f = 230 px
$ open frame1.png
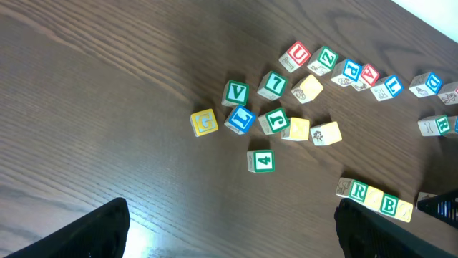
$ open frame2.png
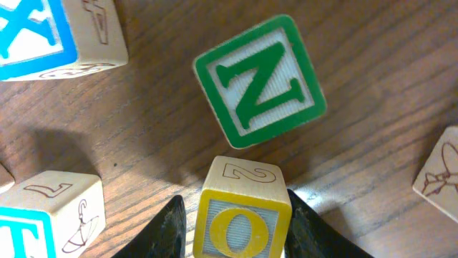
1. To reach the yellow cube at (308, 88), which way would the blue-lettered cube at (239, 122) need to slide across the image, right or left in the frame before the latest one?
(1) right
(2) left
(1)
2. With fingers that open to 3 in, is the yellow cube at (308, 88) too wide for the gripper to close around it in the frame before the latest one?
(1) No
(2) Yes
(1)
